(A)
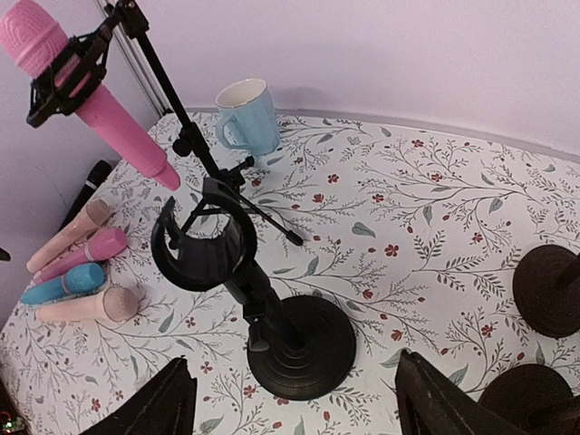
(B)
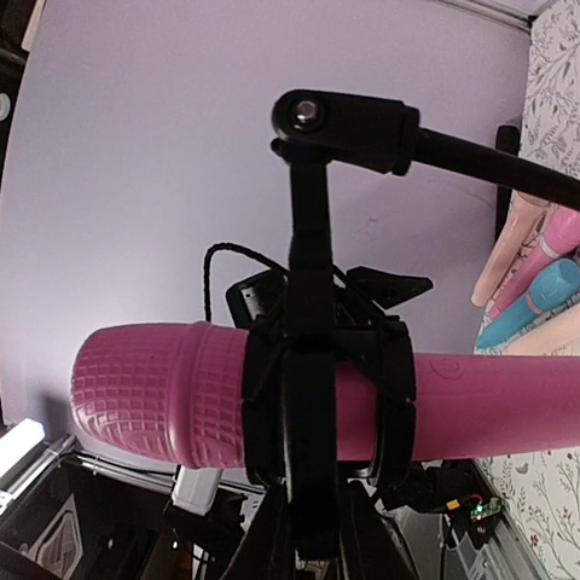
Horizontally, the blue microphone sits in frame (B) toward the right.
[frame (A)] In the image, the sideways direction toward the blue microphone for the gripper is left.
